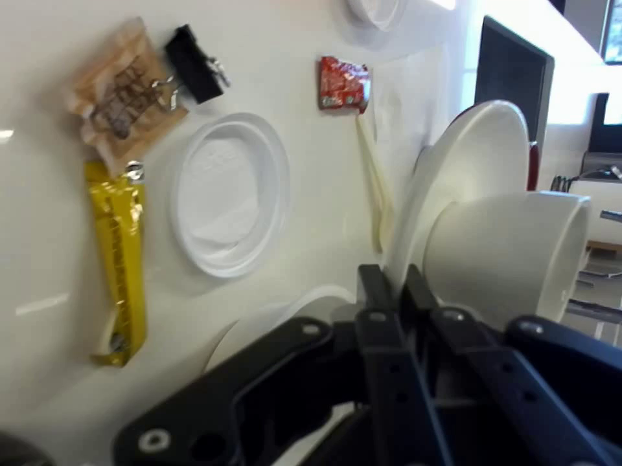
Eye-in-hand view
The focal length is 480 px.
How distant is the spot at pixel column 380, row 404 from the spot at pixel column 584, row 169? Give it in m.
Around 1.929 metres.
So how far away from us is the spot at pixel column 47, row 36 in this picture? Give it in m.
Around 0.186 metres.
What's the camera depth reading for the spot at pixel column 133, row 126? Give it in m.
Around 0.215 metres.
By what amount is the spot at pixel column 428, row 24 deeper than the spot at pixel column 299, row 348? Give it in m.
Around 0.360 metres.
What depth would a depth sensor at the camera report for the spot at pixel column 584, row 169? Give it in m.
Around 1.732 metres.
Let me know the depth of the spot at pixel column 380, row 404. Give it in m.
Around 0.086 metres.
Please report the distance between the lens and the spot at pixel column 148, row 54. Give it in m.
Around 0.217 metres.
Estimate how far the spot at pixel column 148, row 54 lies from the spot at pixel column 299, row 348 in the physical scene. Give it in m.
Around 0.168 metres.
